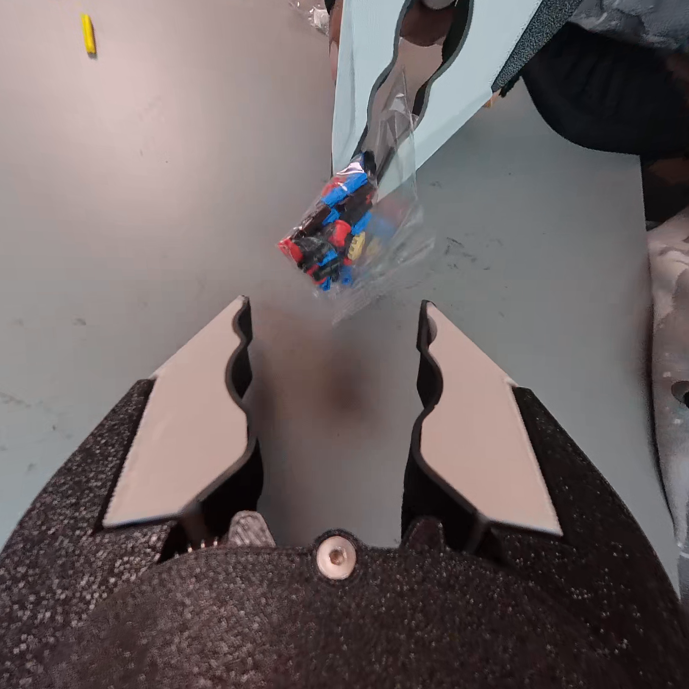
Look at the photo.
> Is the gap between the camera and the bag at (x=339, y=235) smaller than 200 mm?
Yes
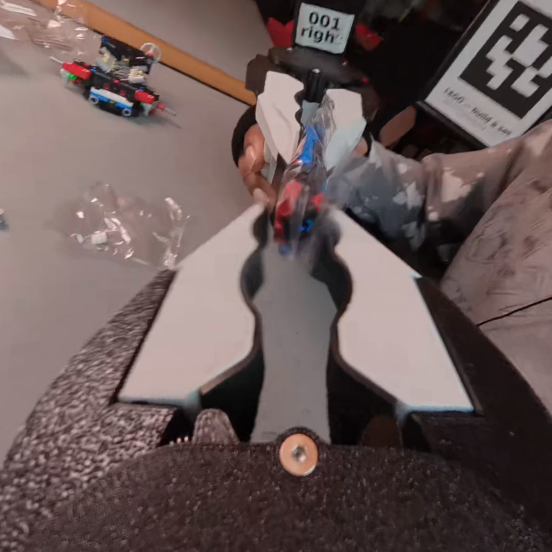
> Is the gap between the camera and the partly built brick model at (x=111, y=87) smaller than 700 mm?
Yes
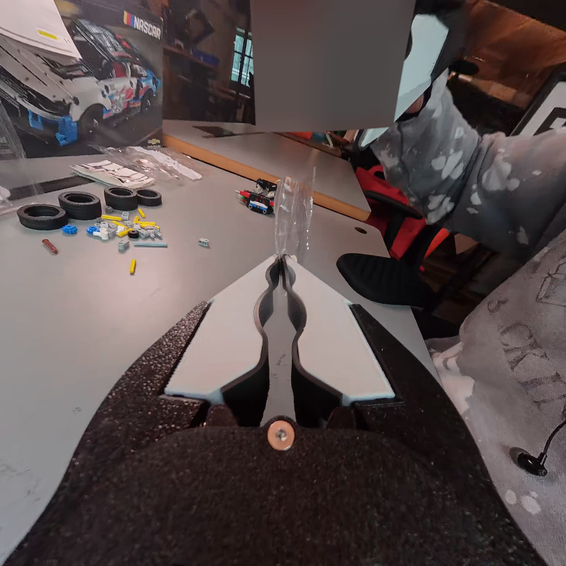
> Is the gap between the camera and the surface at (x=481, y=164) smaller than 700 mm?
Yes
